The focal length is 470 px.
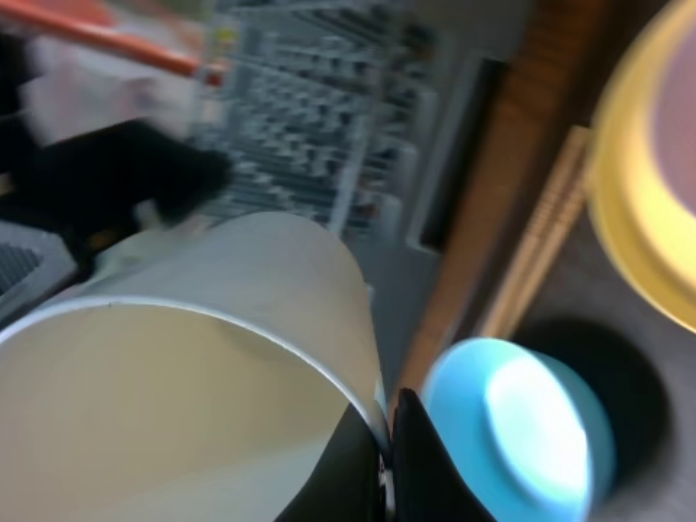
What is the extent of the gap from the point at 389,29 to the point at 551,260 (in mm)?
178

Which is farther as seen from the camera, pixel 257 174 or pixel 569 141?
pixel 257 174

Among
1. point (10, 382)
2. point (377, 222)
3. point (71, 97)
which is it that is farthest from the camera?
point (71, 97)

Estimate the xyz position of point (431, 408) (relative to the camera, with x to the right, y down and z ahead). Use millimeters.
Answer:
(56, 98, 311)

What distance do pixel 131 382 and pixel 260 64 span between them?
2.140ft

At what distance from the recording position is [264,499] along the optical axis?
12.5 cm

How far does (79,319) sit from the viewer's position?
106mm

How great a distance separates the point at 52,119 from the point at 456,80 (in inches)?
28.95

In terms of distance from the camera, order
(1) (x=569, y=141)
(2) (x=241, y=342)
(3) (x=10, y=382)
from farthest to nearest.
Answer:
(1) (x=569, y=141), (2) (x=241, y=342), (3) (x=10, y=382)

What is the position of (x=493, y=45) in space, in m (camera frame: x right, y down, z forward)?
(0.103, -0.152, 0.324)

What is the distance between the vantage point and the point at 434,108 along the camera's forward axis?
326 mm

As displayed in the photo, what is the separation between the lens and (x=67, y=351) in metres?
0.11

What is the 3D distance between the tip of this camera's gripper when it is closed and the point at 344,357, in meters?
0.02

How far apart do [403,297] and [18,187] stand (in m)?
0.26

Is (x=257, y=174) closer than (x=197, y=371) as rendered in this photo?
No

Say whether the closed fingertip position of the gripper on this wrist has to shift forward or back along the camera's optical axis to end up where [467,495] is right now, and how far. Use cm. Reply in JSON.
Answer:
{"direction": "back", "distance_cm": 3.8}

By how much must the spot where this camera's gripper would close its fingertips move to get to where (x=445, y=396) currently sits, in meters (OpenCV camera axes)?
(0.061, 0.057, 0.218)

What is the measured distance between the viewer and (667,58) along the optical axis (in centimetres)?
22.5

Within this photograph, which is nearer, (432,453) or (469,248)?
(432,453)

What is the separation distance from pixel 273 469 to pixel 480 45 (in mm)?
302

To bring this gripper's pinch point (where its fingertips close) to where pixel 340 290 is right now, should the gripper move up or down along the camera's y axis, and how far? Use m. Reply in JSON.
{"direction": "up", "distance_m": 0.027}

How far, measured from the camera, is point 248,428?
0.14 metres

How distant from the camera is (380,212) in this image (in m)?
0.35

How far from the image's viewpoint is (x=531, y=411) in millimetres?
296

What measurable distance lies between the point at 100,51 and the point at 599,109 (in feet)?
2.58

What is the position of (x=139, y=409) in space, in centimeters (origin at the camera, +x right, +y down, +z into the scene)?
(-5.3, 3.8, 12.3)

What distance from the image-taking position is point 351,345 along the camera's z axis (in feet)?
0.30
